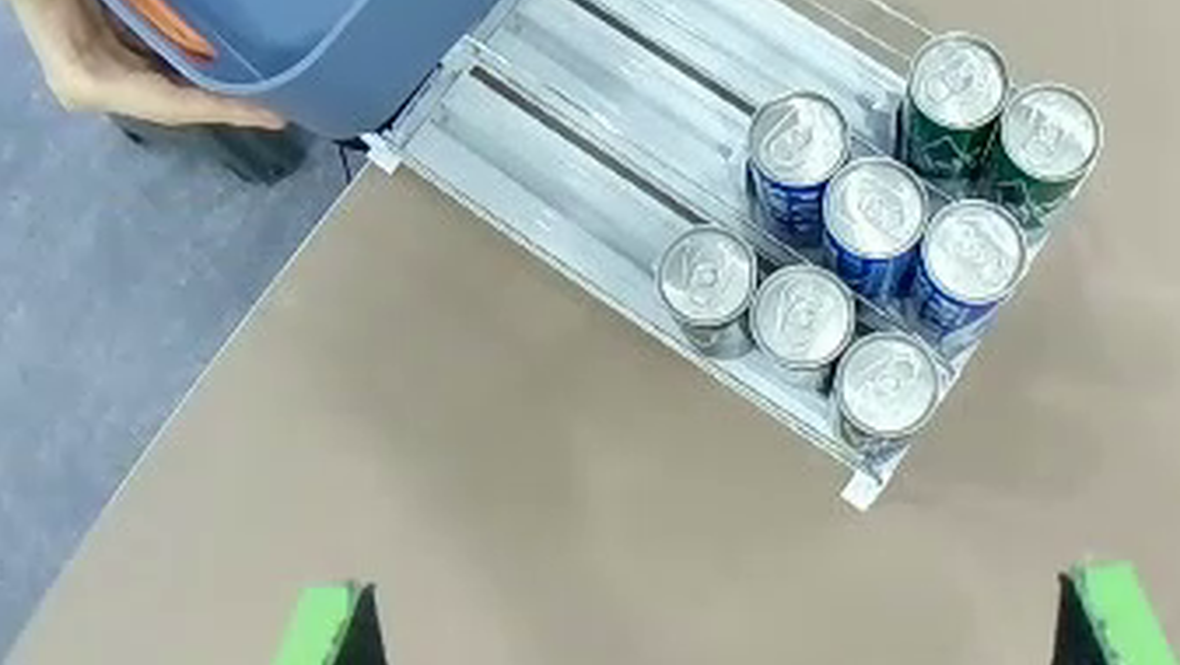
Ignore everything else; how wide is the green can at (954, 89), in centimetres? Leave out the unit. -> 4.8
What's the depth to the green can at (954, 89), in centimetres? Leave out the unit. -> 62.4
